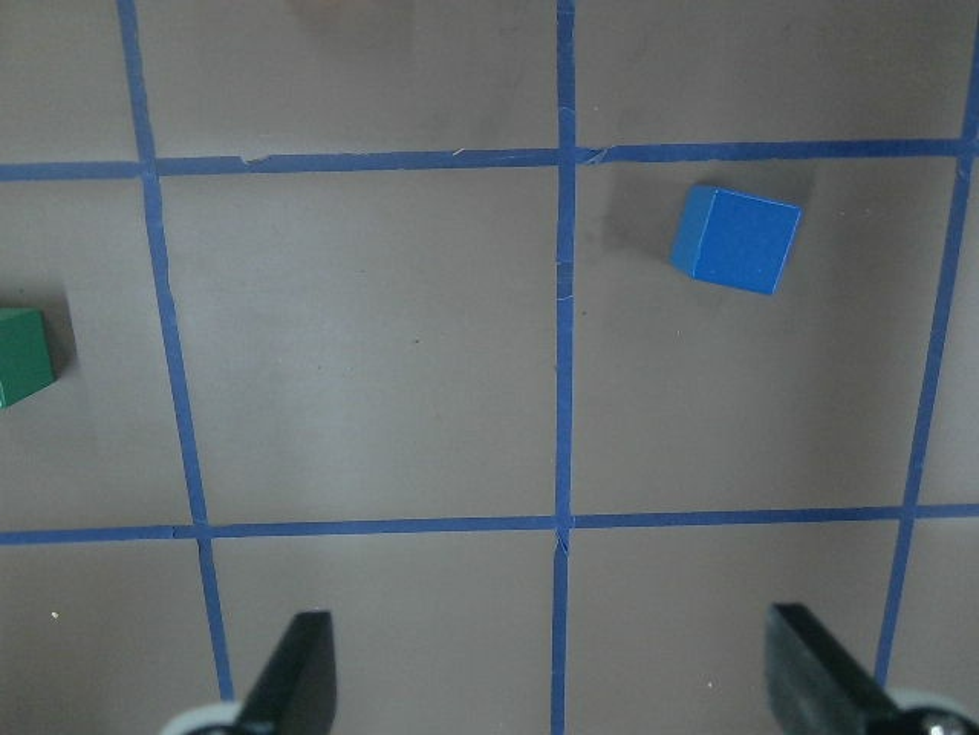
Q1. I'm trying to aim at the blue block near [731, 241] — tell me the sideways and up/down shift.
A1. 11.6 cm to the right, then 10.0 cm up

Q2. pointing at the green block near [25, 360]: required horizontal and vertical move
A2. 29.3 cm to the left, then 3.2 cm up

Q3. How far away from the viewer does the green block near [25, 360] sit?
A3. 42.4 cm

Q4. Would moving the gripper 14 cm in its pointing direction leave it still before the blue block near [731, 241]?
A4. Yes

